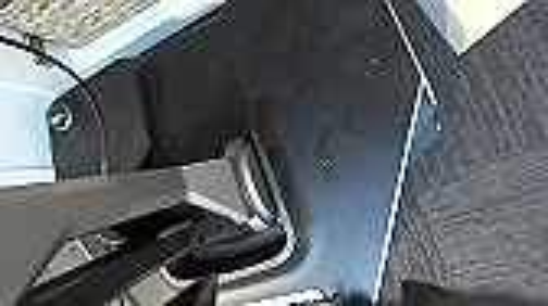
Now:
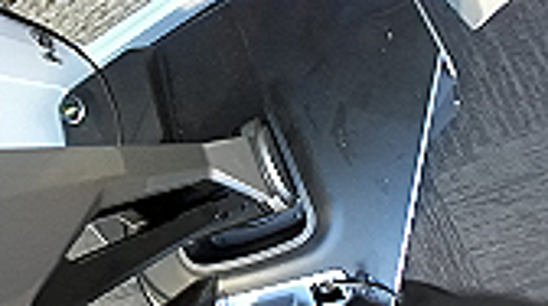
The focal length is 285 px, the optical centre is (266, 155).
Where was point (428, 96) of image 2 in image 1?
[409, 122]
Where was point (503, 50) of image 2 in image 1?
[487, 75]
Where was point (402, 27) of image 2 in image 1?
[386, 53]
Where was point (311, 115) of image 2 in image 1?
[295, 135]
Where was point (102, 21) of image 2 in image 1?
[95, 27]
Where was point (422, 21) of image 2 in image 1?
[406, 50]
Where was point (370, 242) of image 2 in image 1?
[348, 264]
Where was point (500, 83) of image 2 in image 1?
[484, 106]
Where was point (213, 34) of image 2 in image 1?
[203, 48]
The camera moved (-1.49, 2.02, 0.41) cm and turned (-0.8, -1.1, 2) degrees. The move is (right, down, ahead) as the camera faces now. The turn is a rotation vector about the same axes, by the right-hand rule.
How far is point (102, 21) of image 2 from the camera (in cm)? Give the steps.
In image 1: (95, 27)
Lens distortion: small
With the camera's turn undone = (95, 27) rotated by (0.8, 1.1, -2) degrees = (97, 30)
Disparity in y = 30 − 21 = 9 px, too small to triangulate
Depth ≈ 67.1 cm
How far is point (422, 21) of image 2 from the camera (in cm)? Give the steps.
In image 1: (406, 50)
Lens distortion: small
With the camera's turn undone = (406, 50) rotated by (0.8, 1.1, -2) degrees = (410, 39)
Disparity in y = 39 − 21 = 18 px
Pixels from centre = 39 − 155 = -116 px
Depth = (focal length × move down − pixels from centre × move ahead) / disparity = (285 × 2.02 − (-116) × 0.41) / 18 = (575.7 − (-47.56)) / 18 = 623.26 / 18 = 34.6 cm
